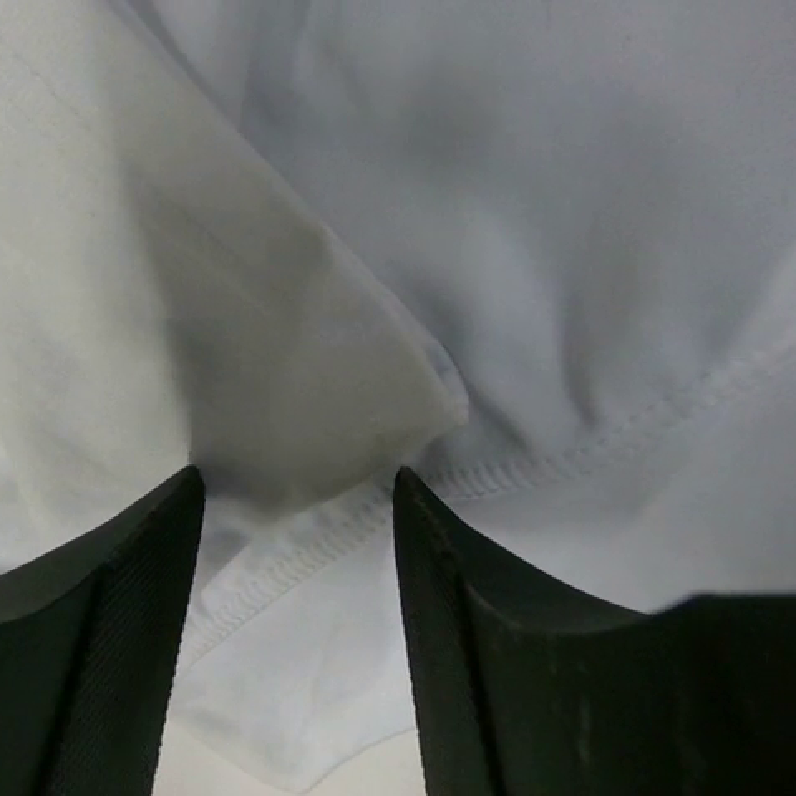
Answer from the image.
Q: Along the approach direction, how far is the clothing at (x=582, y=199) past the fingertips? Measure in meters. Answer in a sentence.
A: In the gripper's forward direction, the gap from the tips to the clothing at (x=582, y=199) measures 0.019 m.
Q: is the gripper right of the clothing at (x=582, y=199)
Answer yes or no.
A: No
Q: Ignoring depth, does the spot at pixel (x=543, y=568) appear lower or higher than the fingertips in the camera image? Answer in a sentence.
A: The spot at pixel (x=543, y=568) is lower in the camera image.
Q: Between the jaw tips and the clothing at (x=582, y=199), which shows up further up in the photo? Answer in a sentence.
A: In the photo, the clothing at (x=582, y=199) appears further up.
